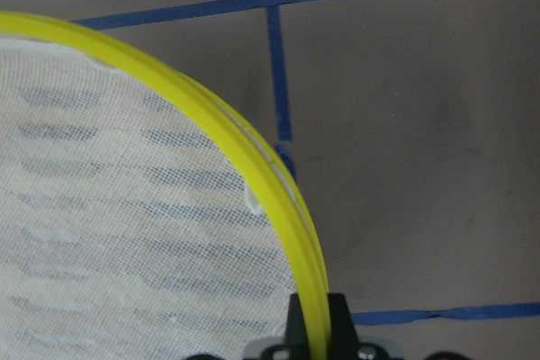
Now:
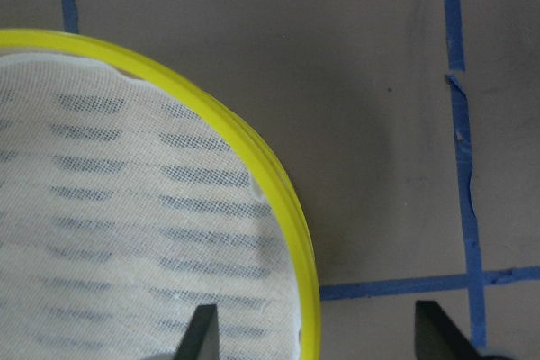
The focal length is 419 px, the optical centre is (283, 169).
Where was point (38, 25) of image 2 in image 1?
out of view
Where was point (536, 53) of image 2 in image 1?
[354, 126]
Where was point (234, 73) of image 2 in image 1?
hidden
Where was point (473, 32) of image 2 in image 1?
[299, 109]
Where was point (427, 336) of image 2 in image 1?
on the gripper
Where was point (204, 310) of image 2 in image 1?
on the gripper
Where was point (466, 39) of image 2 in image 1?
[293, 114]
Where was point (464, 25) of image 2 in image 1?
[291, 102]
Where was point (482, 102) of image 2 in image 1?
[308, 168]
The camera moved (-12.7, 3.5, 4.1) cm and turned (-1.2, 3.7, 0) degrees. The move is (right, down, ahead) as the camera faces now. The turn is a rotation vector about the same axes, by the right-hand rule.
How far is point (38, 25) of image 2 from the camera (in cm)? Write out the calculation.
In image 1: out of view, so can't triangulate
Depth by eye ≈ 27.1 cm
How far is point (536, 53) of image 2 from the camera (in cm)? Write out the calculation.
In image 1: (354, 126)
Lens distortion: small
Without the rotation = (354, 126) rotated by (1.2, -3.7, 0) degrees = (327, 118)
Shift in x = 327 − 536 = -209 px
Pixels from centre = 327 − 283 = 44 px
Depth = (focal length × move right − pixels from centre × move ahead) ÷ shift = (419 × (-12.7) − 44 × 4.1) ÷ (-209) = (-5321.3 − 180.4) ÷ (-209) = -5501.7 ÷ (-209) = 26.3 cm
